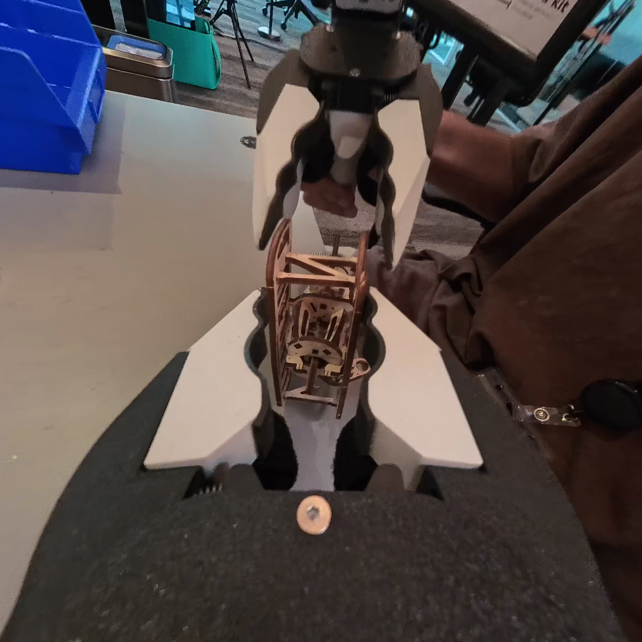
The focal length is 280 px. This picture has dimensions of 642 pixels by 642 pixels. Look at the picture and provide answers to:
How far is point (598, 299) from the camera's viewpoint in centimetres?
20.2

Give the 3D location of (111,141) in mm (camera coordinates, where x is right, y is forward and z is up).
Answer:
(-251, 331, 213)

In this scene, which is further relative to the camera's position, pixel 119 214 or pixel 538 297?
pixel 119 214

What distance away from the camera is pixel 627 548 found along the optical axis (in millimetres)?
176

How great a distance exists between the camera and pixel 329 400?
171 mm

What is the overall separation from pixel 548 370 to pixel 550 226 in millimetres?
119

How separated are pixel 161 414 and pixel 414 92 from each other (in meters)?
0.204

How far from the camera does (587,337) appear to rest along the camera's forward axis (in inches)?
8.06

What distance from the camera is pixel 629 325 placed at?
0.187m

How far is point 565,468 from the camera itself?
0.673 ft

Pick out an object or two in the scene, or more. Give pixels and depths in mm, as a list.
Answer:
- table [75,311]: 213 mm

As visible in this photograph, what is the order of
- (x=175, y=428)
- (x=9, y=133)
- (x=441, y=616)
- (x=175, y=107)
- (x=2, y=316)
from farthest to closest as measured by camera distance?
(x=175, y=107) > (x=9, y=133) > (x=2, y=316) > (x=175, y=428) > (x=441, y=616)

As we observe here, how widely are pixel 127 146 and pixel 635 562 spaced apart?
0.577 m

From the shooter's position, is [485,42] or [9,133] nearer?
[9,133]

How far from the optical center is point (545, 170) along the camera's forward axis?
0.950 feet

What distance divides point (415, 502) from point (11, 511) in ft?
0.708

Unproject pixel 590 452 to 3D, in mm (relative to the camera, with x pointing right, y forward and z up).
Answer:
(186, 196, -91)

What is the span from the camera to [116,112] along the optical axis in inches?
14.34
